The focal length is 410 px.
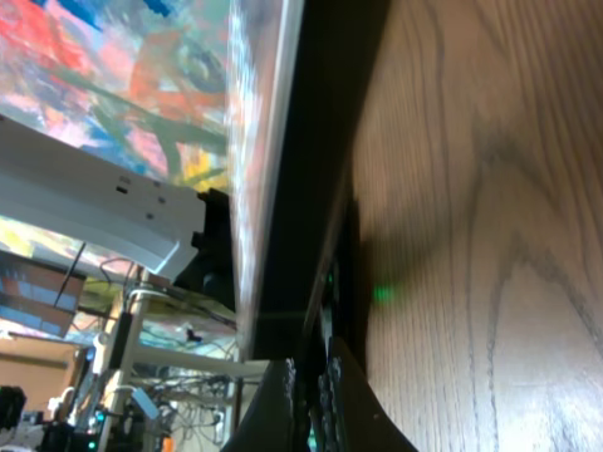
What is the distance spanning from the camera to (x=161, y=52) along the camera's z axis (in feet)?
2.897

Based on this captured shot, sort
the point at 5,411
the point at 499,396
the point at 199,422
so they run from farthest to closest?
the point at 199,422 → the point at 5,411 → the point at 499,396

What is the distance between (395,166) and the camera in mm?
411

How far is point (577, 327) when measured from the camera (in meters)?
0.222

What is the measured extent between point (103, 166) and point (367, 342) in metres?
0.261

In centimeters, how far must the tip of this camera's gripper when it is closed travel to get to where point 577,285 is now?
20.5

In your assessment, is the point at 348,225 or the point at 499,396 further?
the point at 348,225

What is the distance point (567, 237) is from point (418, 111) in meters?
0.207

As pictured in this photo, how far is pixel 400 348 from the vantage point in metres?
0.331

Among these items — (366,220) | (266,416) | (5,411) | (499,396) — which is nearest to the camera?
(266,416)

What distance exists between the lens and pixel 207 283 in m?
0.327

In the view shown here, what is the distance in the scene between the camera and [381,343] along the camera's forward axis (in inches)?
13.82

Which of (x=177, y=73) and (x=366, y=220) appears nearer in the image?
(x=366, y=220)

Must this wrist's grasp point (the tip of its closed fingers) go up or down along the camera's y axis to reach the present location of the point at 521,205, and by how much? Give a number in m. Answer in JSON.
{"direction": "up", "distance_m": 0.048}

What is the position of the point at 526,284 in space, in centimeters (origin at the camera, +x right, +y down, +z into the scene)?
(14.1, 3.7, 25.4)

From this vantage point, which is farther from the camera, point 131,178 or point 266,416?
point 131,178

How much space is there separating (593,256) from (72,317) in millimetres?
2087

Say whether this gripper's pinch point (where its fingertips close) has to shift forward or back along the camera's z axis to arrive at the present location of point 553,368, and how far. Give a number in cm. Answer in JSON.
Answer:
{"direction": "forward", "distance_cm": 13.2}

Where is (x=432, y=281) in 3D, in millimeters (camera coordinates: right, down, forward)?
(104, 44, 323)

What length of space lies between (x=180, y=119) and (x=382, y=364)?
91.0cm

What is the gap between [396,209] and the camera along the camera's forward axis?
0.389m

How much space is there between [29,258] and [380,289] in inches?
55.34

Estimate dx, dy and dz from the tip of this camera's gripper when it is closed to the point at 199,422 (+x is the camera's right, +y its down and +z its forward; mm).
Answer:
(-663, 1242, 2539)

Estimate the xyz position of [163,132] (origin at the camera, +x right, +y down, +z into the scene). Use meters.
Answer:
(-0.375, -0.255, 1.107)

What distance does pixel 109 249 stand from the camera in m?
0.300

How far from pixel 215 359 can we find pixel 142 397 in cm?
40.0

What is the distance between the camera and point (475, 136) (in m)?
0.329
